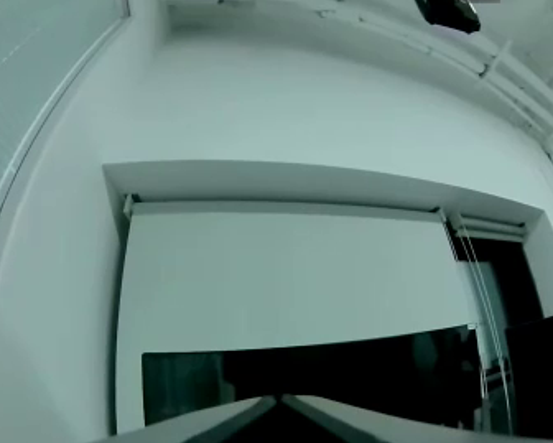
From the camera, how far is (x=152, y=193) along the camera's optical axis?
81.1 centimetres

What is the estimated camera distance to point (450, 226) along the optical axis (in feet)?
3.66

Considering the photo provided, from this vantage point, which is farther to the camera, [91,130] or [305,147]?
[305,147]

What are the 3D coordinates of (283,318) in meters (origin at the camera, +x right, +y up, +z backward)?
(0.023, -0.275, -0.669)

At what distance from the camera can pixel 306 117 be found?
0.95 m

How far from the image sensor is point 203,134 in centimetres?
80.8

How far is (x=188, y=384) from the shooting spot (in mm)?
278

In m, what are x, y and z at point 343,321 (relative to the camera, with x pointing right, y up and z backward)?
(0.205, -0.297, -0.692)

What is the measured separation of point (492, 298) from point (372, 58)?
5.446ft

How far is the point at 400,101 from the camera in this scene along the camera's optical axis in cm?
123.6

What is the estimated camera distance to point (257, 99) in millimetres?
970

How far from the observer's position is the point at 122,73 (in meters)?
0.79

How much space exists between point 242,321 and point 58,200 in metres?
0.56

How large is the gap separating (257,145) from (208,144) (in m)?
0.16

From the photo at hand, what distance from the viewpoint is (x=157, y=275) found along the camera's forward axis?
2.205ft

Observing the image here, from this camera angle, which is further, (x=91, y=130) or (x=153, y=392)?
(x=91, y=130)

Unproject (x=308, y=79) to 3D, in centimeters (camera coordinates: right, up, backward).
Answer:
(15.1, 67.3, -114.5)

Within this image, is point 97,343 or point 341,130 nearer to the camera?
point 97,343

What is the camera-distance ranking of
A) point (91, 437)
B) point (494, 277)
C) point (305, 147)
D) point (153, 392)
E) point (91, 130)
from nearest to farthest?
point (153, 392) → point (91, 437) → point (91, 130) → point (305, 147) → point (494, 277)

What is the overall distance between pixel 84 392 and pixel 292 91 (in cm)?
127.5

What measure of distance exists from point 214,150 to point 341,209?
0.49m

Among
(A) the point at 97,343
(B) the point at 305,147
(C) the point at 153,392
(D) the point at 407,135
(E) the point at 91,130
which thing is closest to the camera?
(C) the point at 153,392

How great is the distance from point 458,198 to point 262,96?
0.94 metres
